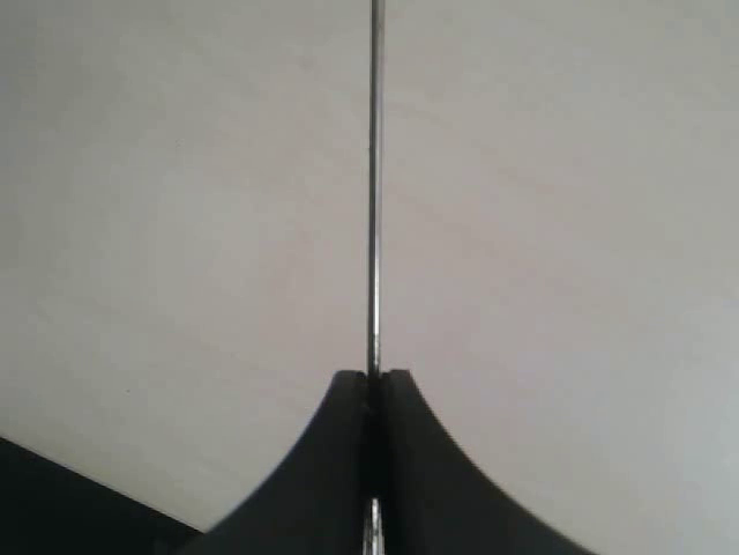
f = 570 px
Estimate the camera's range to point (200, 359). Answer in cm. Leave out the unit.
=> 24.9
what is distance of point (543, 298) to the camera
Answer in cm. Leave out the unit.
=> 23.9
I want to know how far point (687, 135) is from the camera. Answer in cm. Leave out the unit.
=> 23.0
For this image, determine the depth of point (322, 184). Answer in cm. Leave out the unit.
=> 23.9
Quick one: depth of point (494, 525)? Answer in cm. Leave out the unit.
=> 6.6
Does the gap between the lens and point (375, 198) exceed 50 centimetres? Yes or no?
=> no
How far off is point (688, 234) from whoever took this picture? Answer in cm. Leave out the unit.
=> 23.4
Work out how far point (375, 198) is from point (688, 234). Answer in cm. Leave out the unit.
=> 12.8
